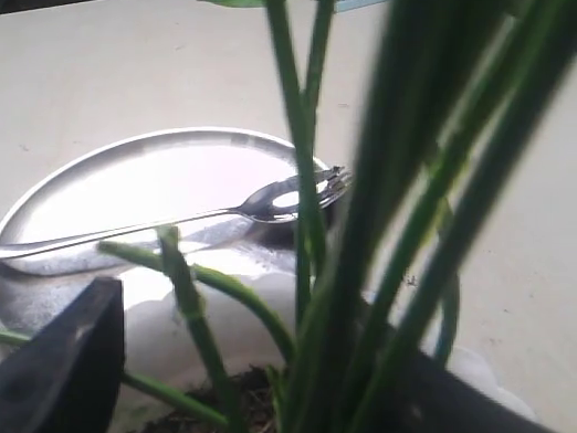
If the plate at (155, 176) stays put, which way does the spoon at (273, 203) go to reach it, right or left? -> left
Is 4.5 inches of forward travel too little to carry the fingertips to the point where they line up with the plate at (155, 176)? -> yes
